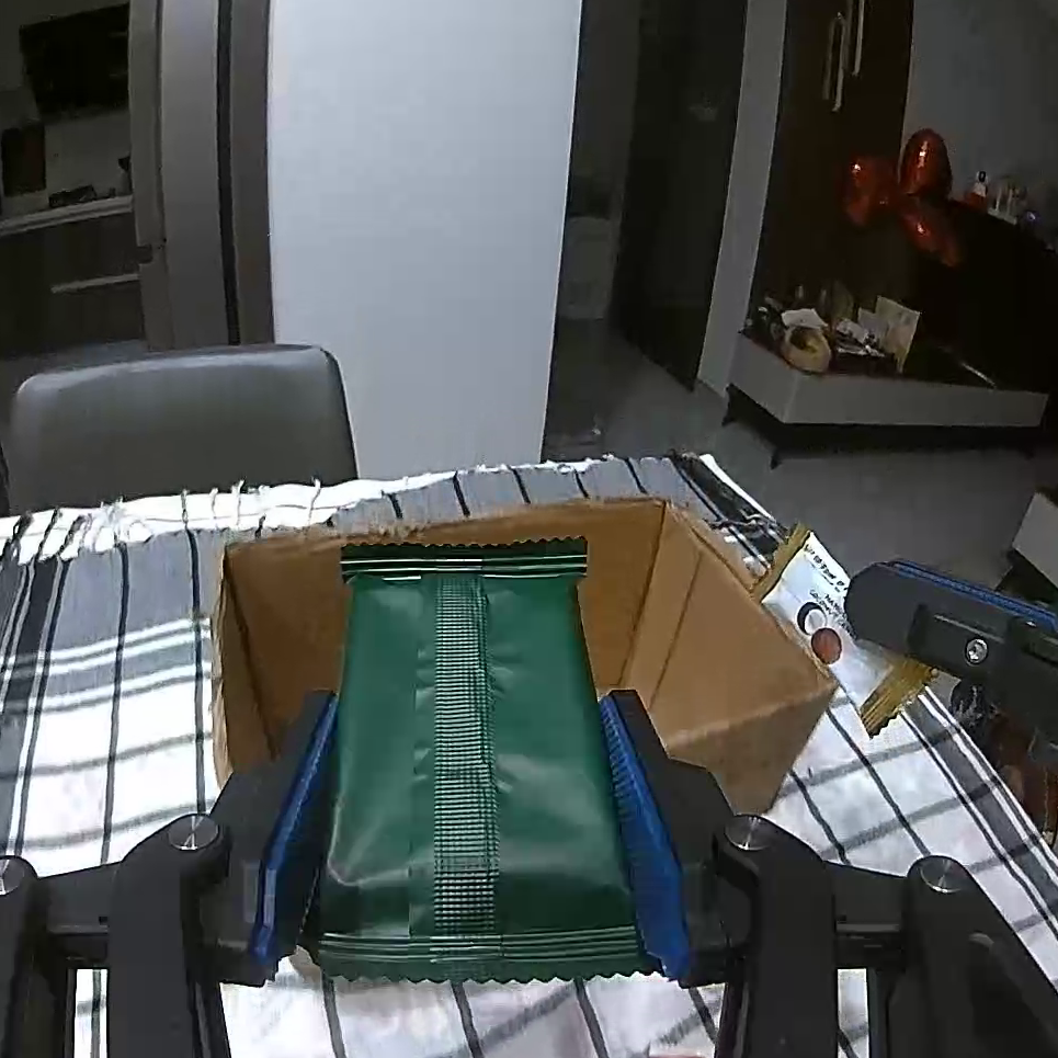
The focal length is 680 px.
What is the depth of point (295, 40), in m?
0.943
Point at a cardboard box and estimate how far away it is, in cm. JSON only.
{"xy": [675, 628], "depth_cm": 35.2}
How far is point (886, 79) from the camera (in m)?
1.763
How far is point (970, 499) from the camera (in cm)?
220.5
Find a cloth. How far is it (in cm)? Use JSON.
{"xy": [79, 717], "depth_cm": 37.6}
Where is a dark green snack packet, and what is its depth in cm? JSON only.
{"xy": [475, 855], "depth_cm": 9.0}
